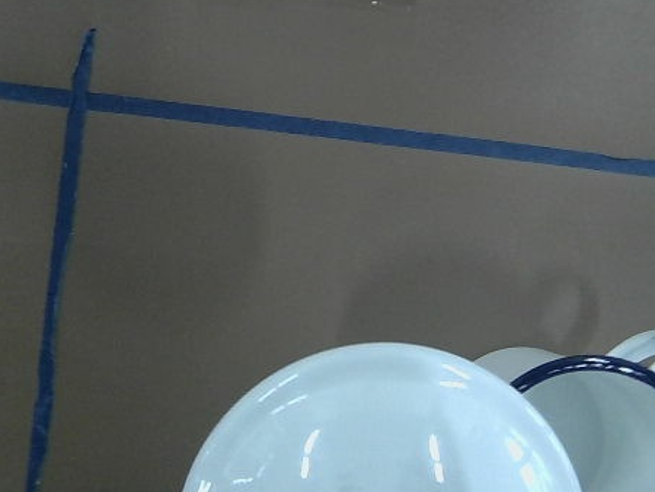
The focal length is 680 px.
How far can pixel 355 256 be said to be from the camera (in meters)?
0.373

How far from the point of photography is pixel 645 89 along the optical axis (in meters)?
0.382

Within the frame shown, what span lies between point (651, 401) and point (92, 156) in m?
0.302

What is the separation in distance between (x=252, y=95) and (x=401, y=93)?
0.082 meters

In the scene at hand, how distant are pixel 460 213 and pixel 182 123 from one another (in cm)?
16.1

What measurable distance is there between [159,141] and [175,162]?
0.014 m

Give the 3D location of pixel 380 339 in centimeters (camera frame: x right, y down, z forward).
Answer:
(2.9, 5.2, 37.2)

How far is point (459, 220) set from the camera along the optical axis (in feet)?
1.233

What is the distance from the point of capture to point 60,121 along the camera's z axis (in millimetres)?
372

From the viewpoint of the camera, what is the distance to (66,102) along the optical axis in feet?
1.219

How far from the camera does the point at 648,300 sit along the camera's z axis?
14.85 inches

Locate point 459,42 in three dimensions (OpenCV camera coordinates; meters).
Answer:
(0.074, -0.114, 0.380)

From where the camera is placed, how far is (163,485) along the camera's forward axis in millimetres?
365

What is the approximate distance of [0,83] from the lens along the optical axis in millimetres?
371

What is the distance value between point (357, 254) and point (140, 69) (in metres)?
0.156

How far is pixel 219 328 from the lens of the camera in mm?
370

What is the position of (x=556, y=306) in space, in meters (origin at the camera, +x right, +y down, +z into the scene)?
(0.128, 0.034, 0.376)

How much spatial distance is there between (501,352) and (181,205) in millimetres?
193
